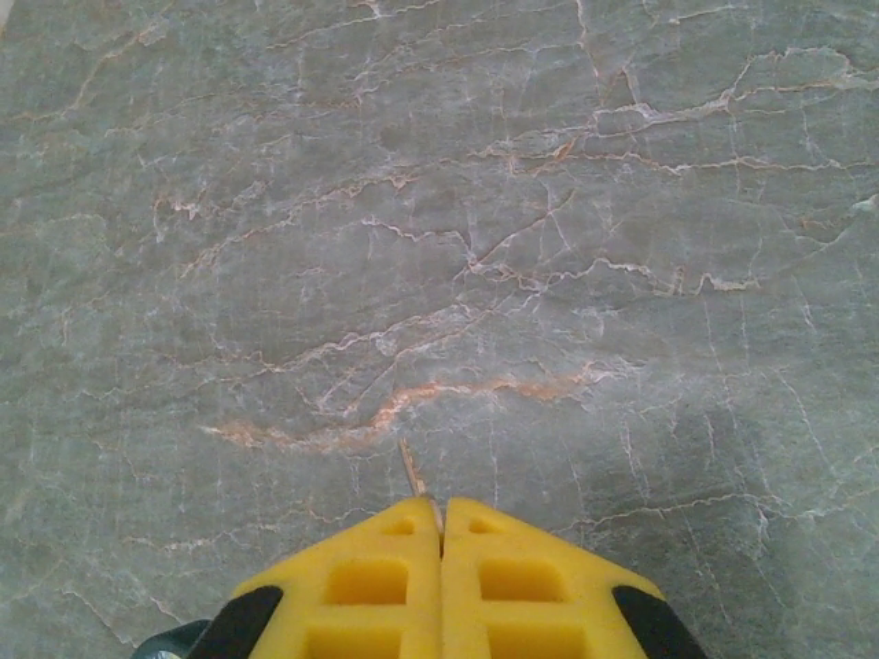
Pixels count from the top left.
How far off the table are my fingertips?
The tips are 9.2 cm up.
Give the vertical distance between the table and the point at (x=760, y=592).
It's 0.0 cm up.
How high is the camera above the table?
It's 18.3 cm up.
